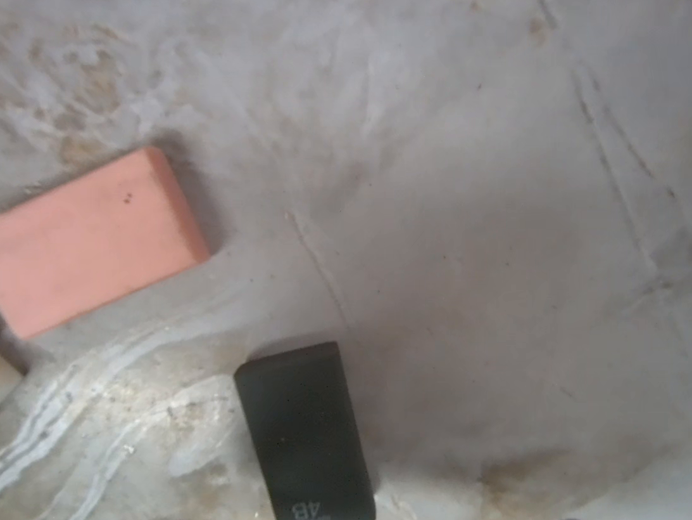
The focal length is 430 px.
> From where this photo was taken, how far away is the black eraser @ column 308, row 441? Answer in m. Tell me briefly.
0.100 m.
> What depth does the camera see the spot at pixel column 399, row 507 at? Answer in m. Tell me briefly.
Maybe 0.113 m.
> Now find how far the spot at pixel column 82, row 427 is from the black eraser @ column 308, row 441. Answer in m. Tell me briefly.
About 0.060 m.
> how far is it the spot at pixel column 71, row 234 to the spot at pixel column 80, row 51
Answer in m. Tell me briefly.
Somewhere around 0.037 m.
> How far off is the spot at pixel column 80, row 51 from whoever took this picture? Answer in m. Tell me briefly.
Looks like 0.101 m.
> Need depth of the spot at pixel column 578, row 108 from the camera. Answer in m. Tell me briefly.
Somewhere near 0.099 m.
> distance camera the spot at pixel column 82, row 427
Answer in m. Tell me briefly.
0.112 m from the camera.
